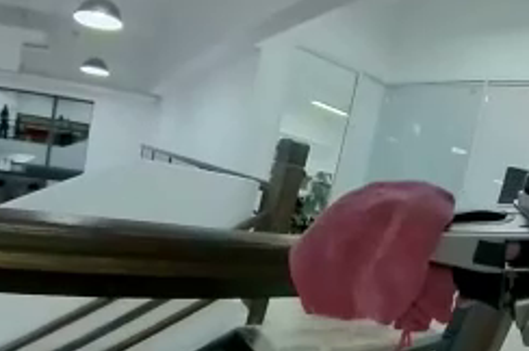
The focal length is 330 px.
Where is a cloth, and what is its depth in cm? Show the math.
Position in the image: (360, 261)
Edges: (291, 262), (428, 262)
Size in the image = 428 - 291 = 137 px
Real size ~ 10.7 cm
Depth = focal length * real size / size in the image = 330 * 10.7 / 137 = 25.8 cm
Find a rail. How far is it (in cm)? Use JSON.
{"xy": [109, 265], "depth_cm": 33.2}
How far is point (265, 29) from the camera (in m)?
2.525
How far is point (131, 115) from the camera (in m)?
7.577
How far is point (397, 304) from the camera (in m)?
0.226
